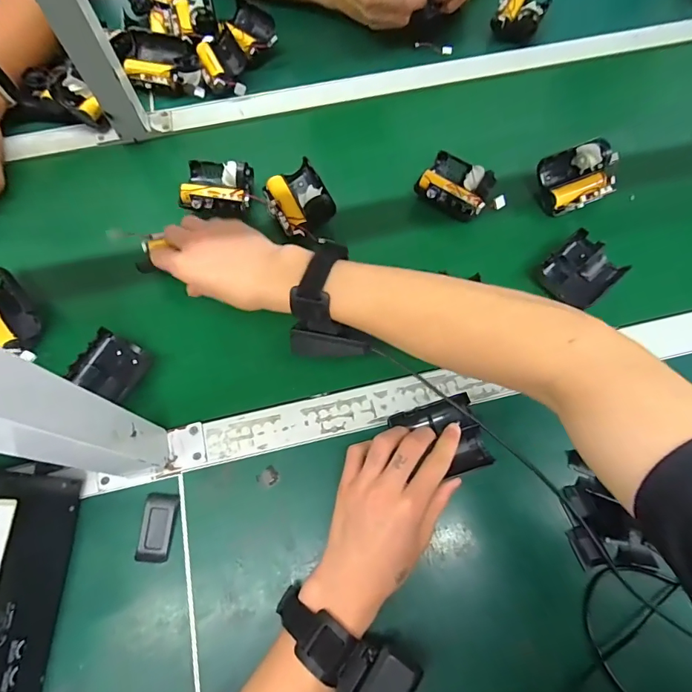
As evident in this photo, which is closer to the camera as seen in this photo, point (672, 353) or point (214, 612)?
point (214, 612)

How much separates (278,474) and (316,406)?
2.86 inches

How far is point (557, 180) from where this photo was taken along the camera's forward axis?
1.644 ft

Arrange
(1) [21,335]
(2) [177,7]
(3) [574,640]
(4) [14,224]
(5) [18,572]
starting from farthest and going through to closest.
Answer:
1. (2) [177,7]
2. (4) [14,224]
3. (1) [21,335]
4. (3) [574,640]
5. (5) [18,572]

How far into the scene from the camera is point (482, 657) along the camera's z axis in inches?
13.66

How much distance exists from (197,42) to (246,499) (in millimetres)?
622

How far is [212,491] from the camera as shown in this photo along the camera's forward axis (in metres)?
0.39

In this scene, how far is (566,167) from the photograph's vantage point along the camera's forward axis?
1.640 ft

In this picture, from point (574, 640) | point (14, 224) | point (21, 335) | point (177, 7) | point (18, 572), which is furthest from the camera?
point (177, 7)

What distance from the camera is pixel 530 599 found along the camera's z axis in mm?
361

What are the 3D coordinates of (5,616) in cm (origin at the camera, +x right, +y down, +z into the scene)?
(-23.8, 18.9, 29.5)

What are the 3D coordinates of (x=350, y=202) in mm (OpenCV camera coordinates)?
(11, -328, 961)

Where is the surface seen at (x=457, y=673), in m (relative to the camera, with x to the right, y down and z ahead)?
(0.090, 0.267, 0.342)

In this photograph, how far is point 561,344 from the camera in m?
0.26

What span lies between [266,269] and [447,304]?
0.16m

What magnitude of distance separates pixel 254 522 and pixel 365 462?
120mm

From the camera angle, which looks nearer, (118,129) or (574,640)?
(574,640)

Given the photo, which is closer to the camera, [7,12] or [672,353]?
[672,353]

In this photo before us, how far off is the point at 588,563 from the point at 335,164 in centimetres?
84.4

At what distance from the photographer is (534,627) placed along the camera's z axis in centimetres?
35.2

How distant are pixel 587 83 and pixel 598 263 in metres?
0.63

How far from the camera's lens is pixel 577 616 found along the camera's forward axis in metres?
0.35

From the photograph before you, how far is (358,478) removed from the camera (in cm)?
34.8
